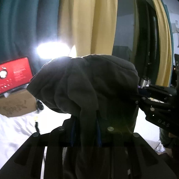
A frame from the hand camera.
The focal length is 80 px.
Q1. Estimate the camera's range to the cardboard box at (x=14, y=104). Tell me briefly.
A1. 28.4 centimeters from the camera.

Q2. Estimate how far from the lens the surface at (x=134, y=60) is. Tell me briefly.
A2. Approximately 117.1 centimeters.

Q3. Find the depth of the surface at (x=34, y=71). Tell me briefly.
A3. Roughly 40.2 centimeters from the viewpoint.

Q4. Say the depth of the surface at (x=32, y=103). Tell me briefly.
A4. Depth: 36.6 centimeters.

